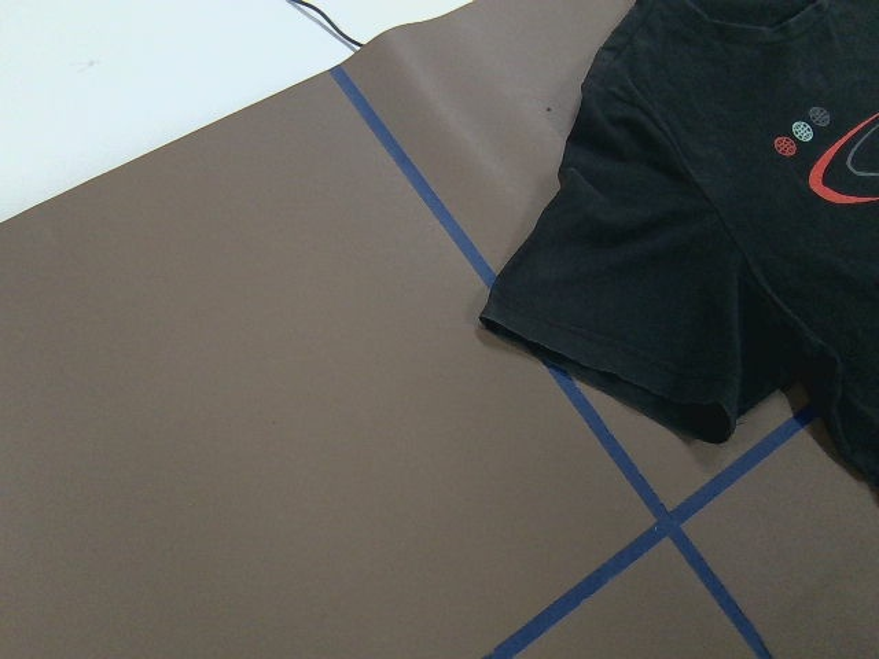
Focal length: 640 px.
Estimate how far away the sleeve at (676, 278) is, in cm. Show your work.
Real size ≈ 18.3 cm
Edges: (546, 209), (785, 336)
Size in pixels = √((785 - 546)² + (336 - 209)²) = 271 px
Distance = focal length × real size / size in pixels = 640 × 18.3 / 271 = 43.2 cm
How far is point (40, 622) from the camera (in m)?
0.353
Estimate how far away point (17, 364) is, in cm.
39.7
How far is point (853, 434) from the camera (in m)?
0.417
